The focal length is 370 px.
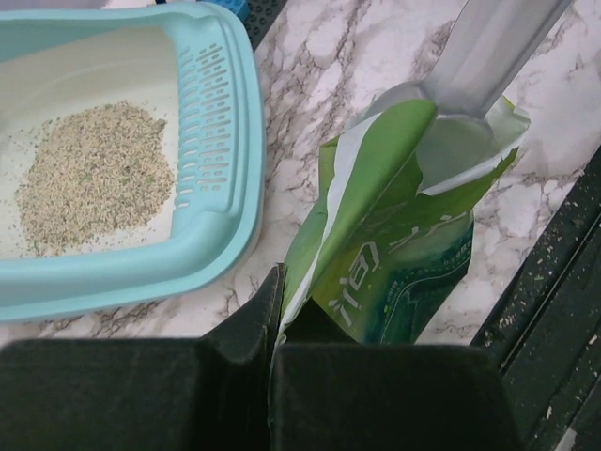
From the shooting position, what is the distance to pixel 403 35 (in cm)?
45.2

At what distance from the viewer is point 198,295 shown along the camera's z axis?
0.415m

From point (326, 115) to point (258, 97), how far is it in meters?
0.112

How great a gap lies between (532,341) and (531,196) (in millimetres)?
142

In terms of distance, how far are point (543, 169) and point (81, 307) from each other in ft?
1.541

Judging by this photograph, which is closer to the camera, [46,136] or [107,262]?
[107,262]

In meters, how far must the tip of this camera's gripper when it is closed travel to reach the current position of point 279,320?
0.057

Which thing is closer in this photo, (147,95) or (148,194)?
(148,194)

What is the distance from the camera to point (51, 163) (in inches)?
19.64

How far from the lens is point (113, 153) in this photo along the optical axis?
471 millimetres

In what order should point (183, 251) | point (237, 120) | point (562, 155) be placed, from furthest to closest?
point (562, 155)
point (237, 120)
point (183, 251)

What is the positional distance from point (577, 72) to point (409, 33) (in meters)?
0.189

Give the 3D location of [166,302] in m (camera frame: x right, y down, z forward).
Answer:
(-0.157, 0.083, 0.422)

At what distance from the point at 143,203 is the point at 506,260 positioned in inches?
16.28

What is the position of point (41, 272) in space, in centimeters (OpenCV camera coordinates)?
(-21.8, 3.6, 30.4)

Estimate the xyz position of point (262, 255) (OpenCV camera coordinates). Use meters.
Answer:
(-0.045, 0.028, 0.412)

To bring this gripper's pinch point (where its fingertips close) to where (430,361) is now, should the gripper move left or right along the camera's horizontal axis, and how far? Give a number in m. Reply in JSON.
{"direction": "right", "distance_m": 0.018}

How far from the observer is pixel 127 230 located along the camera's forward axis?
45.4 centimetres

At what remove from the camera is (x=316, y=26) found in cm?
48.3

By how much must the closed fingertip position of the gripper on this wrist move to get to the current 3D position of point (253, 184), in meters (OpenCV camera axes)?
(-0.039, -0.060, 0.183)

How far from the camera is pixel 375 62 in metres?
0.450

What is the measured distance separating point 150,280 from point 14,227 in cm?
31.5

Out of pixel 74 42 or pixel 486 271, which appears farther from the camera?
pixel 74 42

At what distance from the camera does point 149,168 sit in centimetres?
46.5

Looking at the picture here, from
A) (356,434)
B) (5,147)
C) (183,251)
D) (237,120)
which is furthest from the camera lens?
(5,147)

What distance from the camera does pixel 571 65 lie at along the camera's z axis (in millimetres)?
397

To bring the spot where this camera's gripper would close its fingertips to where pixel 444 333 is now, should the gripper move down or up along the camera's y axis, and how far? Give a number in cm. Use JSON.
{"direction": "down", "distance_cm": 8.0}
